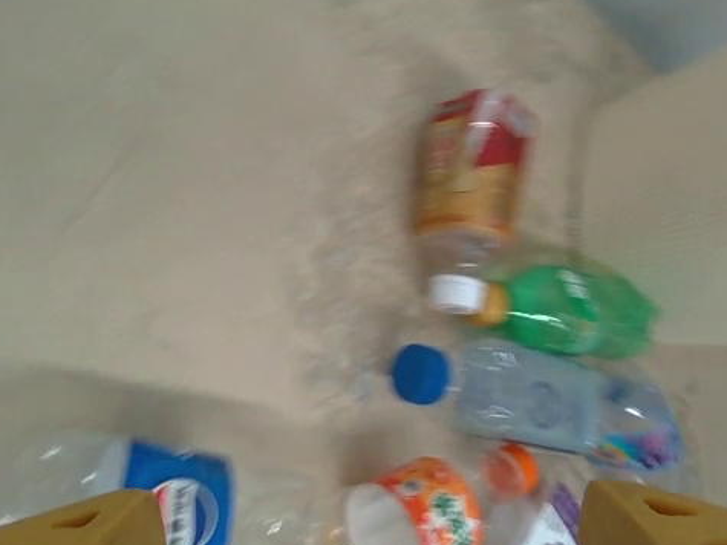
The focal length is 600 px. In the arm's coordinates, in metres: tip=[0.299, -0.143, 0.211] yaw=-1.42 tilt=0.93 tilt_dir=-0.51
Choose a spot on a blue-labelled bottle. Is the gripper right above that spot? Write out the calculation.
Blue-labelled bottle: at (184, 519)
Going straight down, the gripper lands at: (88, 466)
Gap right in the image ~ 0.032 m
Gap up in the image ~ -0.019 m
Image right, in the arm's axes = (cos(yaw), sin(yaw)) = (cos(-1.42), sin(-1.42)) = (0.150, -0.989)
Image up, in the arm's axes = (-sin(yaw), cos(yaw)) = (0.989, 0.150)
Move = gap right * image right + gap up * image up = 0.032 * (0.150, -0.989) + (-0.019) * (0.989, 0.150) = (-0.014, -0.034) m
Target = tip + move = (0.299, -0.143) + (-0.014, -0.034) = (0.285, -0.177) m
Distance to move = sqrt((-0.014)**2 + (-0.034)**2) = 0.037 m
Lined up (within 0.02 m)? 0.037 >= 0.02, so no
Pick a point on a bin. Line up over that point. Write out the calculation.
Bin: at (704, 205)
Going straight down, the gripper lands at: (88, 466)
Gap right in the image ~ 0.356 m
Gap up in the image ~ 0.162 m
Image right, in the arm's axes = (cos(yaw), sin(yaw)) = (cos(-1.42), sin(-1.42)) = (0.150, -0.989)
Image up, in the arm's axes = (-sin(yaw), cos(yaw)) = (0.989, 0.150)
Move = gap right * image right + gap up * image up = 0.356 * (0.150, -0.989) + 0.162 * (0.989, 0.150) = (0.214, -0.328) m
Target = tip + move = (0.299, -0.143) + (0.214, -0.328) = (0.513, -0.471) m
Distance to move = sqrt(0.214**2 + (-0.328)**2) = 0.392 m
Lined up before moving (within 0.02 m)? 0.392 >= 0.02, so no
